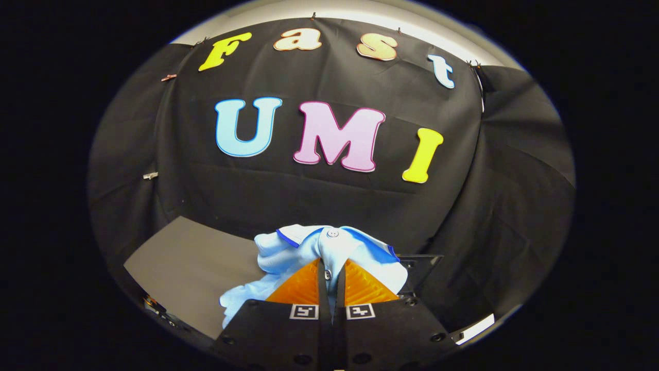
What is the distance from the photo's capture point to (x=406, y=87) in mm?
560

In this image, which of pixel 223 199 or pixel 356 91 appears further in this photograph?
pixel 223 199

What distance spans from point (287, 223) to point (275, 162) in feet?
1.149

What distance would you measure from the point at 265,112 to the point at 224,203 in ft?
1.879

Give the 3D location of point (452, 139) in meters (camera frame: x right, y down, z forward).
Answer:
(0.594, -0.303, 0.648)

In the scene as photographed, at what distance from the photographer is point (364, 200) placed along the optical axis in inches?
30.30

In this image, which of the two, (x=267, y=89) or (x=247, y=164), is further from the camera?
(x=247, y=164)

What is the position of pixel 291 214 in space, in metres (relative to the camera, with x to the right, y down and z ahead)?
(-0.200, 0.120, 0.793)

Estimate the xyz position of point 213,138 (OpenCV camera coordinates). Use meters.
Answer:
(-0.574, -0.296, 0.626)

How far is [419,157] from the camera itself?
69.2 centimetres

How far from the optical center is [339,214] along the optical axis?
2.610ft

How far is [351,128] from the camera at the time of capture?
2.119ft

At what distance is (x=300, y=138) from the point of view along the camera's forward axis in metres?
0.663

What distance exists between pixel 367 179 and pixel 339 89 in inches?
18.32

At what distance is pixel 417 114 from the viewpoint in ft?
2.007

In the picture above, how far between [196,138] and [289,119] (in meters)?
0.522

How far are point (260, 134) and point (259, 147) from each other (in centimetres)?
6.6

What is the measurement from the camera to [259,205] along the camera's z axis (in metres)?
0.775

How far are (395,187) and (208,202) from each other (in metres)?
1.002

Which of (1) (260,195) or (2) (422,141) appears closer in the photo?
(2) (422,141)

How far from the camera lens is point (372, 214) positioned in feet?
2.616
